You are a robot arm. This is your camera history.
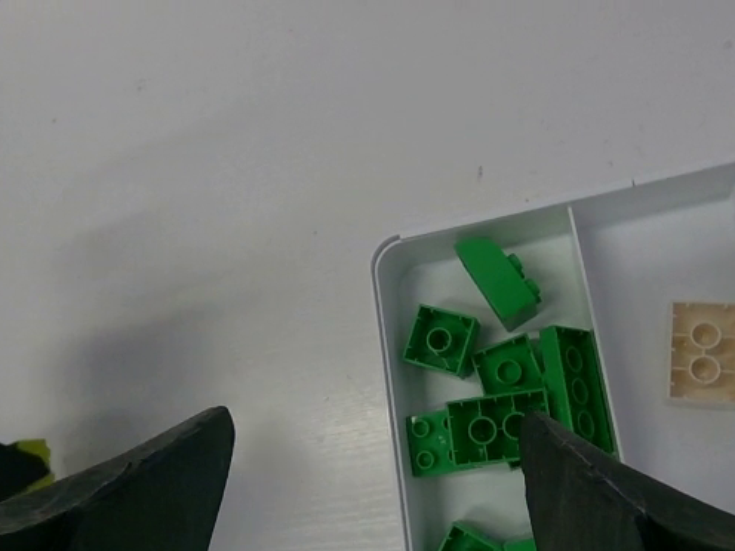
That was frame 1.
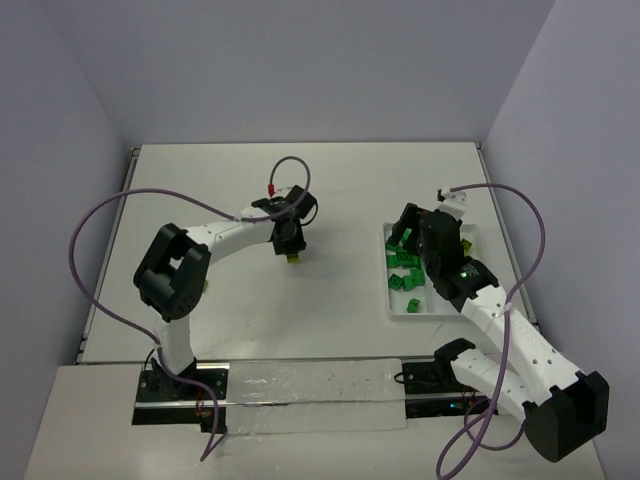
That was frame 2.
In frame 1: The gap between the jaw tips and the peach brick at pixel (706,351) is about 19.1cm.
